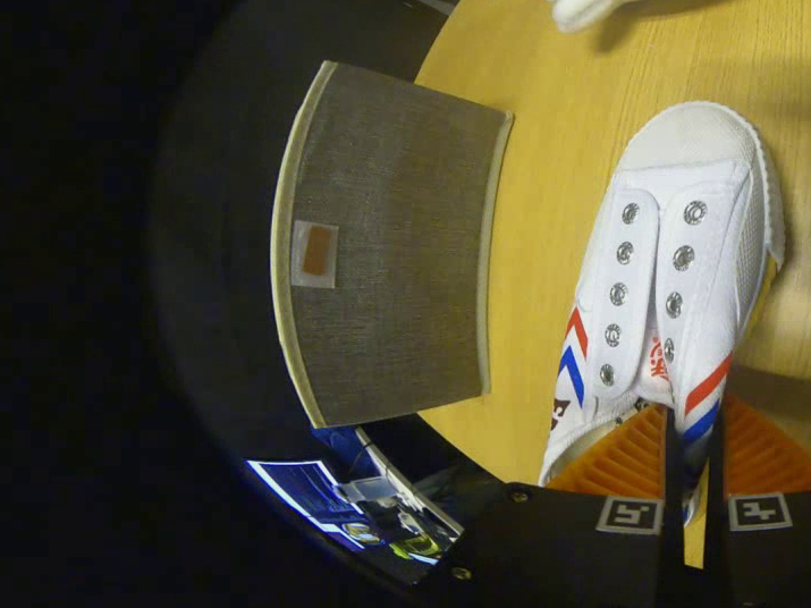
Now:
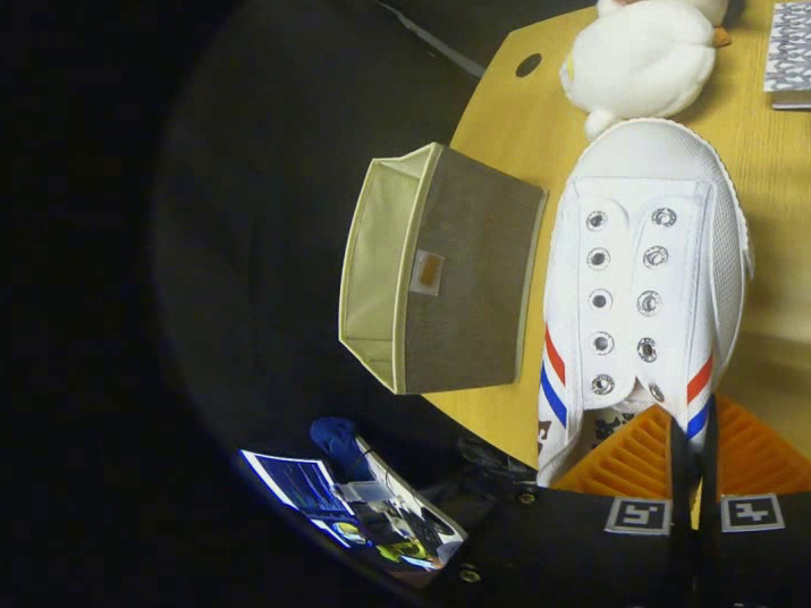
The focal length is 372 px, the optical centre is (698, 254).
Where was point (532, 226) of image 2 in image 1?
[487, 167]
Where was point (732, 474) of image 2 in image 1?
on the gripper
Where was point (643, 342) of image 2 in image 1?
moved
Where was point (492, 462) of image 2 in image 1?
hidden
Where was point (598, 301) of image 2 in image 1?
moved
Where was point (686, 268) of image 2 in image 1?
moved
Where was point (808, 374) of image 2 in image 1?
out of view
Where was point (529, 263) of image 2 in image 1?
[482, 227]
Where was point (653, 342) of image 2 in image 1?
moved
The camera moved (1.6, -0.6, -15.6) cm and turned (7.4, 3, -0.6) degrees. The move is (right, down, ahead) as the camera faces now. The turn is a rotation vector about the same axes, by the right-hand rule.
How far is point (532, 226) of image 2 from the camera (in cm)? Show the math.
In image 1: (487, 167)
Lens distortion: too large to triangulate
Estimated depth ~ 40.7 cm
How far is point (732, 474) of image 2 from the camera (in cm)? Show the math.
In image 1: it moves with the camera, so can't triangulate
Estimated depth ~ 8.7 cm
